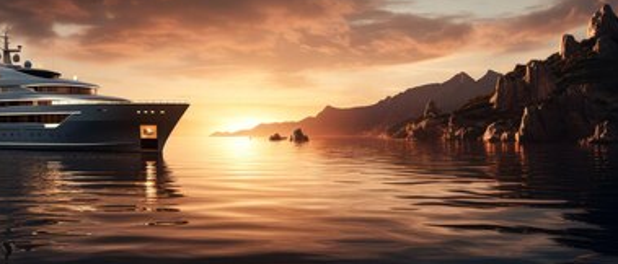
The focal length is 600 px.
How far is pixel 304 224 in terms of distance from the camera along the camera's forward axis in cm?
1490

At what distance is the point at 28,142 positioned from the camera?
6336cm

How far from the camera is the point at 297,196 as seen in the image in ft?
72.5

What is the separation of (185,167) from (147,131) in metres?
18.5

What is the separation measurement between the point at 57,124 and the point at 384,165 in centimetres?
3509

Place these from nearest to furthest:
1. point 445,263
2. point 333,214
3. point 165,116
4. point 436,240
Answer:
1. point 445,263
2. point 436,240
3. point 333,214
4. point 165,116

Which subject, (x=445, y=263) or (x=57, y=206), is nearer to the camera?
(x=445, y=263)

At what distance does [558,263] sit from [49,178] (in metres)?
25.7

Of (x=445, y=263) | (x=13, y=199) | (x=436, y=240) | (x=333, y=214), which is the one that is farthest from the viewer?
(x=13, y=199)

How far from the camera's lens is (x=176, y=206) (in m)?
18.6

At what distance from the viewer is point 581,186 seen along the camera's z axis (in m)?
26.3

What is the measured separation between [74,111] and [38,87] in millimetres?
7329

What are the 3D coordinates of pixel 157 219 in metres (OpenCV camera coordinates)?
(-3.91, 2.24, 15.47)

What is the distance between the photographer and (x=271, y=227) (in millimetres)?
14332

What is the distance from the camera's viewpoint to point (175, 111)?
58.3 meters

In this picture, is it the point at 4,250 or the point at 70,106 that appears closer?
the point at 4,250

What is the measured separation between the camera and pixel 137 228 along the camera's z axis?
13769 mm

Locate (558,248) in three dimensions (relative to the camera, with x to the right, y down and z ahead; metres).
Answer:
(4.74, 2.21, 11.54)

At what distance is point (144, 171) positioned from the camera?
35628mm

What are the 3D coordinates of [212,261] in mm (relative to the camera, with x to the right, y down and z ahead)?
(-1624, 2182, 10155)

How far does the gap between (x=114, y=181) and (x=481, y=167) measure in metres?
26.0

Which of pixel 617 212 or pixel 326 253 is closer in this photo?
pixel 326 253

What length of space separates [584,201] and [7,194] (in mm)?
20143
